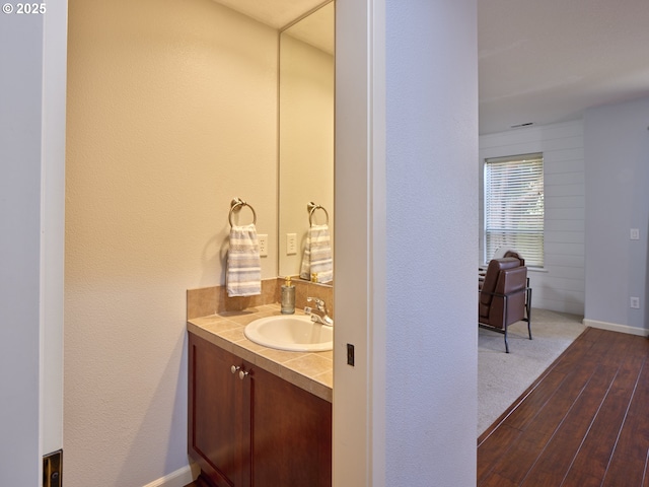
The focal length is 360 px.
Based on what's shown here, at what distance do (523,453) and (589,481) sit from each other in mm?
306

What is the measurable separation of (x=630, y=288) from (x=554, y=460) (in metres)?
3.11

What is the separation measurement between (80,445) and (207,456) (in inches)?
20.1

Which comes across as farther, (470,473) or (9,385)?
(470,473)

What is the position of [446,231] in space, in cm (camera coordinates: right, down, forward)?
(42, -4, 125)

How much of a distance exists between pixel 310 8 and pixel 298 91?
423 millimetres

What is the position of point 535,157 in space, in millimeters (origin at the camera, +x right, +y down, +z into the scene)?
(3032, -1229, 5203)

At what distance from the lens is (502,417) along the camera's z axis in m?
2.42

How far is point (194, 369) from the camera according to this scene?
1.74m

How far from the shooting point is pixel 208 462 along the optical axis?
64.7 inches

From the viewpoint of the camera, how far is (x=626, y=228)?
4.07m

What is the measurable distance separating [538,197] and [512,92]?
1.99 metres

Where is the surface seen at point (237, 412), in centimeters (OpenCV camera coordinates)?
(-35, 68, 147)

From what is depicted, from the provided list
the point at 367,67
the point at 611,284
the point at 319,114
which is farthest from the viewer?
the point at 611,284

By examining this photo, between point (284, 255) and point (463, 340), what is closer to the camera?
point (463, 340)

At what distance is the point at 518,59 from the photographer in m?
3.02

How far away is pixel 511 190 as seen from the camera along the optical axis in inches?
215

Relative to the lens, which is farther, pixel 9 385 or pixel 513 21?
pixel 513 21

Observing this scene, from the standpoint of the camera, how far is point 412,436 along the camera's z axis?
42.8 inches

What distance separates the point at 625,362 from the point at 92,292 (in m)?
4.19

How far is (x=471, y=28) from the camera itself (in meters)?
1.39

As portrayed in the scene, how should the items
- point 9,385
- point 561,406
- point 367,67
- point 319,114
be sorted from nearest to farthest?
1. point 9,385
2. point 367,67
3. point 319,114
4. point 561,406

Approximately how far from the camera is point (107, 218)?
4.98 feet
